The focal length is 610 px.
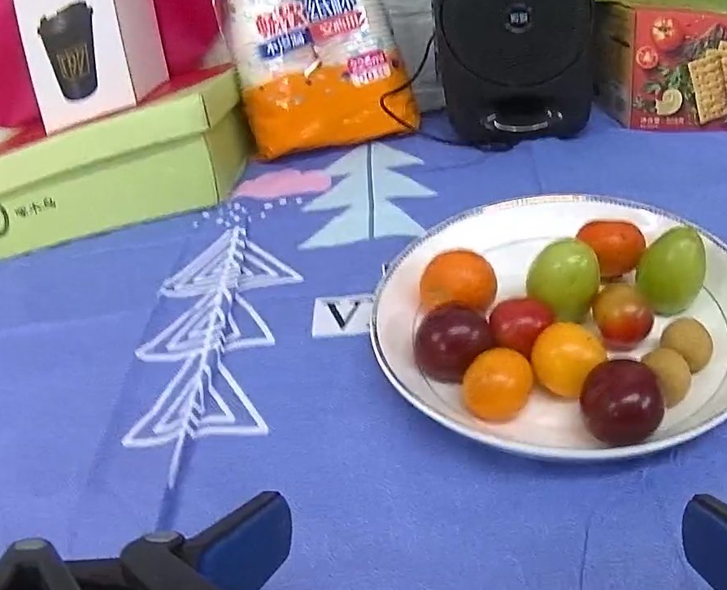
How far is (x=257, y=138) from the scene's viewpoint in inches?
20.17

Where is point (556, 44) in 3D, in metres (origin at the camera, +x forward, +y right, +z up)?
(0.425, 0.140, 0.199)

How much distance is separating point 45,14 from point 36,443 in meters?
0.343

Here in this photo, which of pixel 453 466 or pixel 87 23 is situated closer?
pixel 453 466

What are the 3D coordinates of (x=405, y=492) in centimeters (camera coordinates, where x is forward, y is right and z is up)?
(23.6, 1.6, -8.0)

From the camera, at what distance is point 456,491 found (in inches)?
9.15

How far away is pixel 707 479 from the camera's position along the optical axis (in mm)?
208

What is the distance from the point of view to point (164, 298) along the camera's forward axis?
0.378 m

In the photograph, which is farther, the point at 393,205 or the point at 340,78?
the point at 340,78

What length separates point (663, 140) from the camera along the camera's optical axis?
0.446m

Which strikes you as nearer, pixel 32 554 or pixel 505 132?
pixel 32 554

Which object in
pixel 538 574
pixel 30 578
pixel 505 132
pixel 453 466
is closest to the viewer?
pixel 30 578

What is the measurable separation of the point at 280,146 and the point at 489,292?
0.891 feet

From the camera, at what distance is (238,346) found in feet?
1.077

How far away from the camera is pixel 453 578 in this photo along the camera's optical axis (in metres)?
0.202

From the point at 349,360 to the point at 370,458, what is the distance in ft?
0.211

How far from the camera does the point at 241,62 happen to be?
18.89 inches

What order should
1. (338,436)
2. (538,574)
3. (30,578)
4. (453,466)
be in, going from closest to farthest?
(30,578) → (538,574) → (453,466) → (338,436)

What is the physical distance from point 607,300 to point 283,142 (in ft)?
1.057

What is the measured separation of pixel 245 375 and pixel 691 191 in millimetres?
326

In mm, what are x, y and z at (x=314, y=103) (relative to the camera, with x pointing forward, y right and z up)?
(486, -45, 158)

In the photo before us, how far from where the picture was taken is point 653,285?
28.0 cm

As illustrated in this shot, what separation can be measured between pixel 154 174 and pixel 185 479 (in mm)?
275
